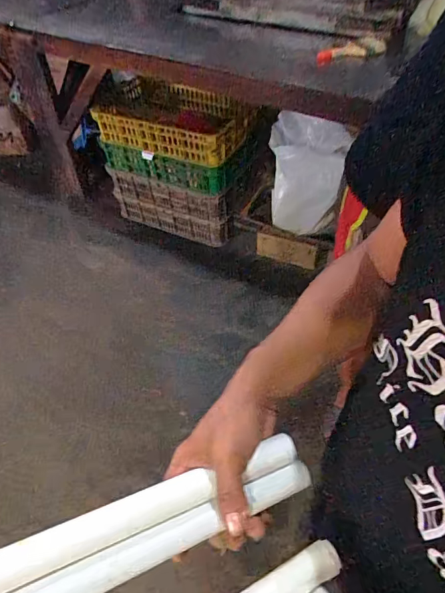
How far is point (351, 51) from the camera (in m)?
1.240
